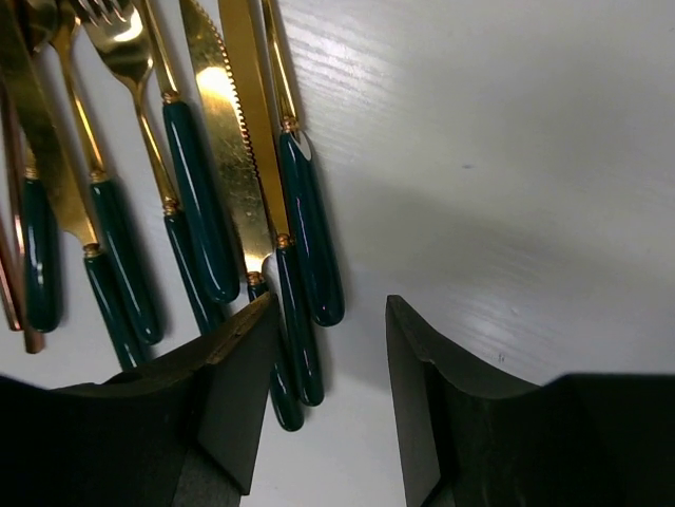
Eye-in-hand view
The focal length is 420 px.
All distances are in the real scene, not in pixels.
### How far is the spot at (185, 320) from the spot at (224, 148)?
0.089 metres.

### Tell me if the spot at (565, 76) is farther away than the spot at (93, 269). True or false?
False.

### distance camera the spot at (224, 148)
0.164 metres.

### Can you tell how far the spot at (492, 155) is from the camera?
0.151 metres.

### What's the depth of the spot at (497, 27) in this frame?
0.137 metres.

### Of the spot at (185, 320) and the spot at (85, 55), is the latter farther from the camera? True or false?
False.

